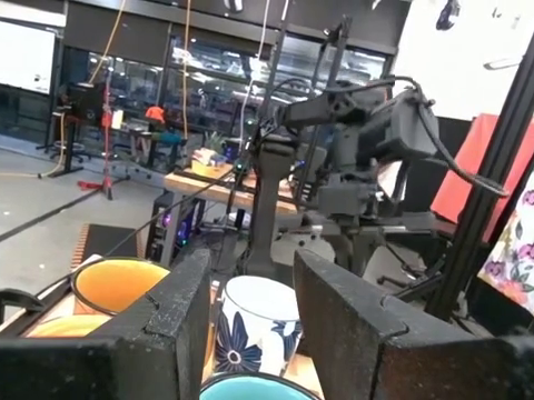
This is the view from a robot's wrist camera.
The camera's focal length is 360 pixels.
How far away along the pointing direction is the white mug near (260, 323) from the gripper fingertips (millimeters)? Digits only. 169
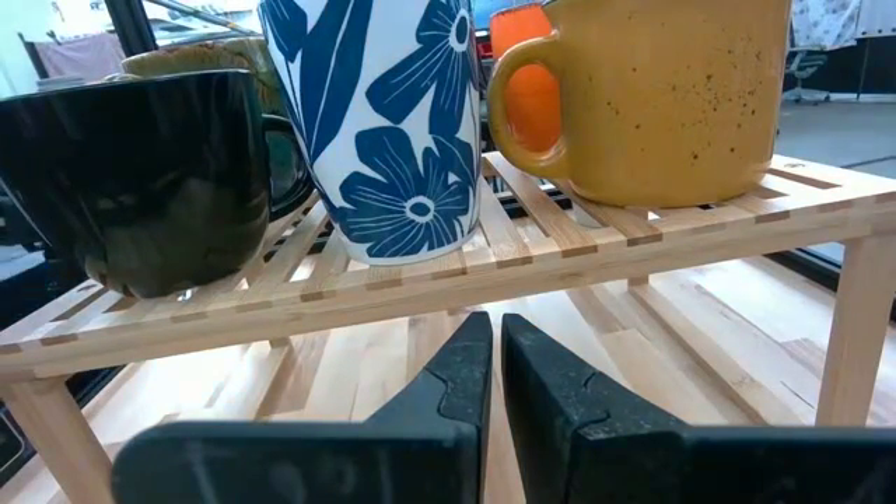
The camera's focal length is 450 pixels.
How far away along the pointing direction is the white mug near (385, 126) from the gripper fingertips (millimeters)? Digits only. 83
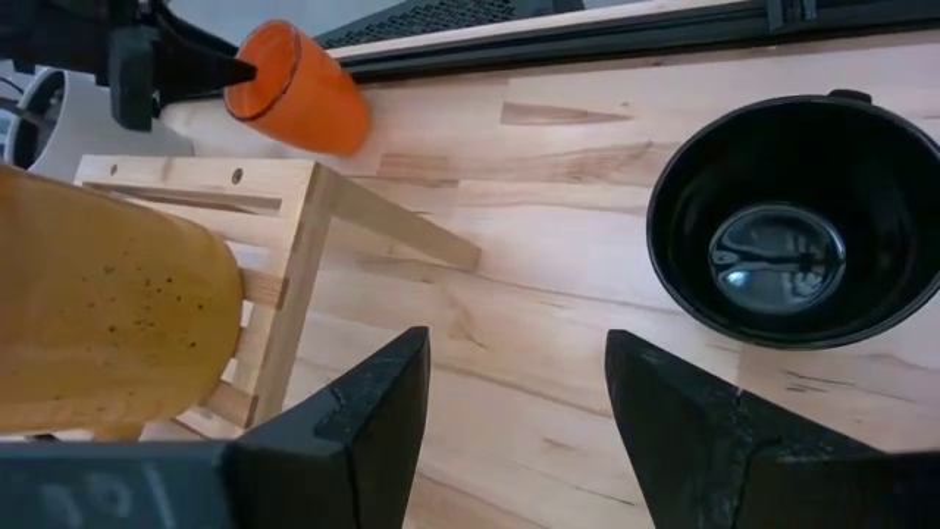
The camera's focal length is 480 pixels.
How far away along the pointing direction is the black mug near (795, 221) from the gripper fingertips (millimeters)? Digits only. 166
